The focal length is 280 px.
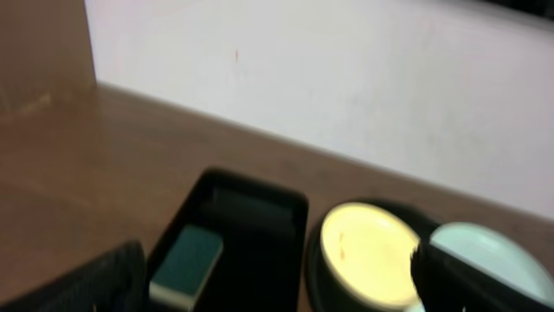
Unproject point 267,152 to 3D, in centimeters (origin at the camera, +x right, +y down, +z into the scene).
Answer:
(-2.5, -0.8, 64.0)

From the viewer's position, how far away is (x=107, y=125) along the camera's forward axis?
58.6 centimetres

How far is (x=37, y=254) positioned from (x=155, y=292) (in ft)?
0.542

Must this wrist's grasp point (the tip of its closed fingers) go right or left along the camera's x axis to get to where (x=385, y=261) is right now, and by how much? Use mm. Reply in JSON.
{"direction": "right", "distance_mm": 176}

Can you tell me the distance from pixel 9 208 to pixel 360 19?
641 mm

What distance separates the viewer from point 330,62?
1.911 ft

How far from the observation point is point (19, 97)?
54.5cm

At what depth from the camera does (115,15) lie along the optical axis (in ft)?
2.025

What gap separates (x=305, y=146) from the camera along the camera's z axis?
27.59 inches

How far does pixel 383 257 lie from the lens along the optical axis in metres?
0.463

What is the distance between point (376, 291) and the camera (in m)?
0.404

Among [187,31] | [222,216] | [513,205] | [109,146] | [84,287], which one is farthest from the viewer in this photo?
[513,205]

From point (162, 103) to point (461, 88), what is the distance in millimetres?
680

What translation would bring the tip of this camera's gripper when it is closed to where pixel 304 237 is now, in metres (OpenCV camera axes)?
(0.040, 0.091, 0.342)

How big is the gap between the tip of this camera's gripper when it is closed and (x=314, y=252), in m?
0.367

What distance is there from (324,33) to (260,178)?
1.027 ft

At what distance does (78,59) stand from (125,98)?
0.417 feet

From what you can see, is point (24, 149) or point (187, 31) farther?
point (187, 31)

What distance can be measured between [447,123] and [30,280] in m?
0.749

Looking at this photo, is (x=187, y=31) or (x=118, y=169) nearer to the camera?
(x=118, y=169)

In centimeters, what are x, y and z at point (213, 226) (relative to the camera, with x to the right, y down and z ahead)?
(-10.4, 11.1, 44.5)

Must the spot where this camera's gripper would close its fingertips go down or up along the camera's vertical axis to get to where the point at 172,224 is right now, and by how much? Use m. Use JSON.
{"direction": "down", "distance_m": 0.060}

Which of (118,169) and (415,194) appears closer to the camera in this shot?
(118,169)

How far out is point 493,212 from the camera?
65.9 cm

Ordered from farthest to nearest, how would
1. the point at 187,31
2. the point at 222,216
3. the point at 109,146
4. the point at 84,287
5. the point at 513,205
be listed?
the point at 513,205
the point at 187,31
the point at 109,146
the point at 222,216
the point at 84,287

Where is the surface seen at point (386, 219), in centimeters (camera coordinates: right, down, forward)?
(19.5, 11.4, 50.9)

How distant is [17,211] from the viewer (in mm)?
388
